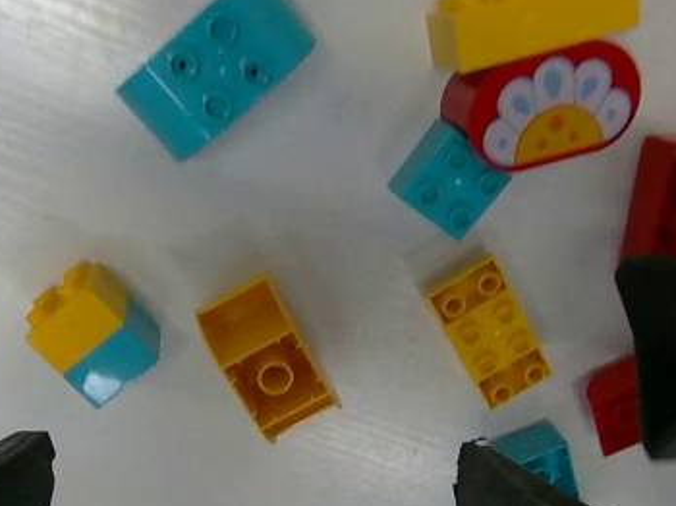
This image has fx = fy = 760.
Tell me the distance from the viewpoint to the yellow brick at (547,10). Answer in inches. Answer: 9.8 inches.
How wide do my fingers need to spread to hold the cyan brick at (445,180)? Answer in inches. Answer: 1.4 inches.
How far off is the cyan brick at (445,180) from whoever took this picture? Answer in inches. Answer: 11.0 inches.
